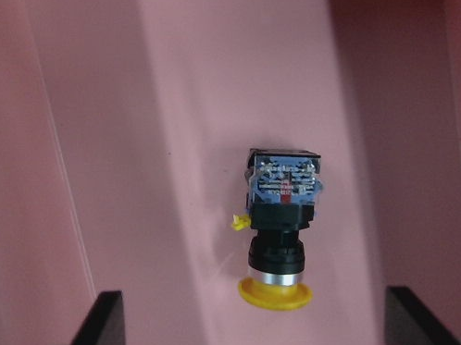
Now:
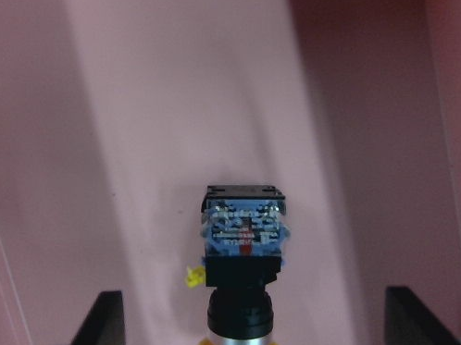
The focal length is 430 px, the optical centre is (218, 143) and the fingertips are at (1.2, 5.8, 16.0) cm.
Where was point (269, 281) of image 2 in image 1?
[303, 227]
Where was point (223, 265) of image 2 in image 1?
[266, 212]
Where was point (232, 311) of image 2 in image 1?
[272, 250]
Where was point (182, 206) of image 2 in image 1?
[227, 166]
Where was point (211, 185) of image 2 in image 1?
[253, 148]
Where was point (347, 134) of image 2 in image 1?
[371, 108]
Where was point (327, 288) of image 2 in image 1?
[349, 239]
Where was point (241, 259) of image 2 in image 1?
[281, 206]
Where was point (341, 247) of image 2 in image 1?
[363, 204]
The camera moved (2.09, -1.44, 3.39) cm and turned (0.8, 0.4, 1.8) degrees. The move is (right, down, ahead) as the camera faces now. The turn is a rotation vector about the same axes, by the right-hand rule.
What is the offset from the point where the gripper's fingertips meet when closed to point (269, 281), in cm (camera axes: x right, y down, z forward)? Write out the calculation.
Match in image 1: (303, 227)
Lens distortion: small
Corrected for the turn = (303, 227) rotated by (-0.8, -0.4, -1.8) degrees = (303, 230)
Disparity in y = 230 - 281 = -51 px
Pixels from centre = 230 - 143 = 87 px
Depth = (focal length * move down - pixels from centre * move ahead) / disparity = (430 * (-1.44) - 87 * 3.39) / (-51) = (-619.2 - 294.93) / (-51) = -914.13 / (-51) = 17.9 cm
Right of the camera = (x - centre x) * depth / focal length = (269 - 218) * 17.9 / 430 = 2.1 cm
Down from the camera = (y - centre y) * depth / focal length = (281 - 143) * 17.9 / 430 = 5.7 cm
Offset = (right, down, depth) - fingertips = (2.1, 5.7, 17.9) - (1.2, 5.8, 16.0) = (0.9, -0.1, 1.9) cm
Would closing now pinch that exact spot? no
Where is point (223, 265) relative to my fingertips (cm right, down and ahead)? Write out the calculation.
Match in image 1: (266, 212)
Lens distortion: small
Corrected for the turn = (266, 212) rotated by (-0.8, -0.4, -1.8) degrees = (265, 217)
Disparity in y = 217 - 265 = -48 px
Pixels from centre = 217 - 143 = 74 px
Depth = (focal length * move down - pixels from centre * move ahead) / disparity = (430 * (-1.44) - 74 * 3.39) / (-48) = (-619.2 - 250.86) / (-48) = -870.06 / (-48) = 18.1 cm
Right of the camera = (x - centre x) * depth / focal length = (223 - 218) * 18.1 / 430 = 0.2 cm
Down from the camera = (y - centre y) * depth / focal length = (265 - 143) * 18.1 / 430 = 5.1 cm
Offset = (right, down, depth) - fingertips = (0.2, 5.1, 18.1) - (1.2, 5.8, 16.0) = (-1.0, -0.7, 2.1) cm
Would closing now pinch that exact spot? no
